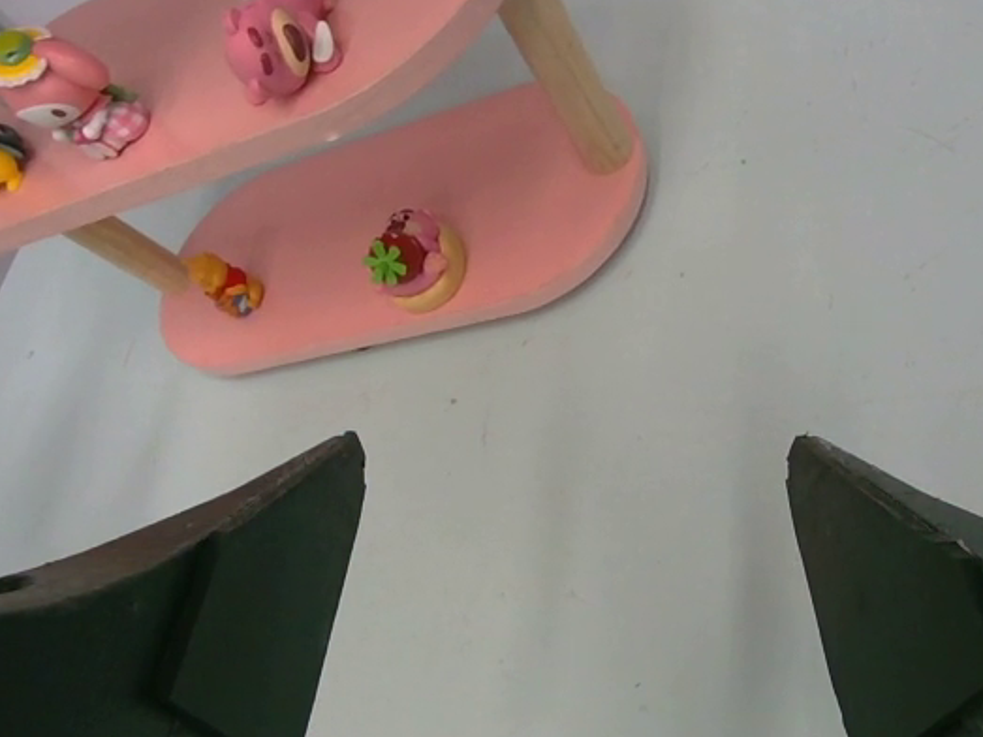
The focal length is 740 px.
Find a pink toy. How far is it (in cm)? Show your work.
Pixel: (280, 42)
Endpoints: (226, 40), (327, 22)
Apparent size = √((327 − 226)² + (40 − 22)²) = 103 px
Real size ≈ 4.0 cm
Depth = focal length × real size / apparent size = 740 × 4.0 / 103 = 28.7 cm
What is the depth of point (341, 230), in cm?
51.4
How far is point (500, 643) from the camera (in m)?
0.376
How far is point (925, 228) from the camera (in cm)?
37.8
